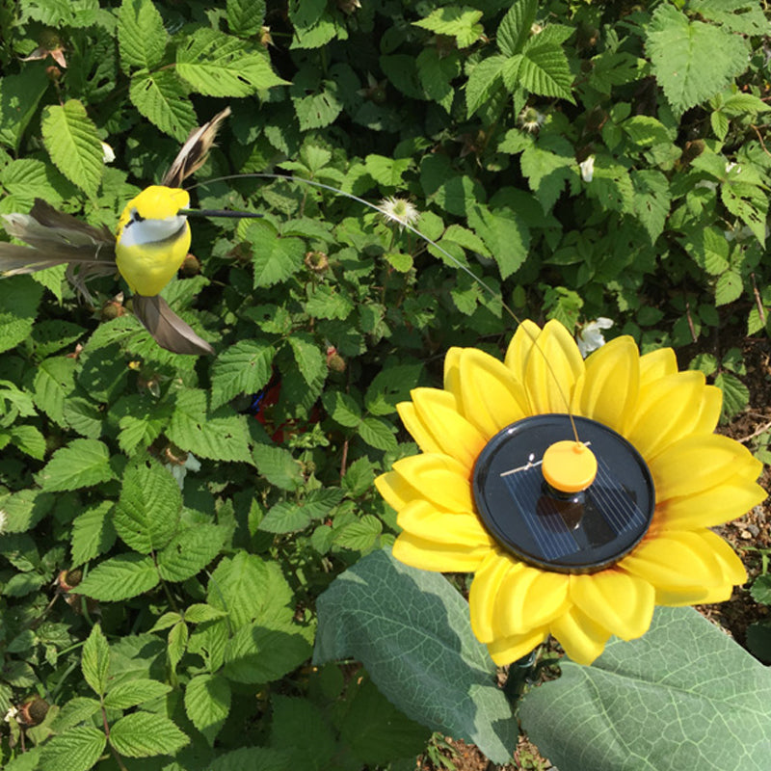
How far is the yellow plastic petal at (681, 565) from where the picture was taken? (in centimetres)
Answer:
49.9
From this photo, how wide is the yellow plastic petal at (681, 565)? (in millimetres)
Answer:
32
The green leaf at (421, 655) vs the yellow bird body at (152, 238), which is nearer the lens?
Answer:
yellow bird body
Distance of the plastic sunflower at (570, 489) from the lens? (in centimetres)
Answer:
51.5
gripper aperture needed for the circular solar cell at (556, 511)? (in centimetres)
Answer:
8.5
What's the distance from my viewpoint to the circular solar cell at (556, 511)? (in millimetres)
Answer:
533
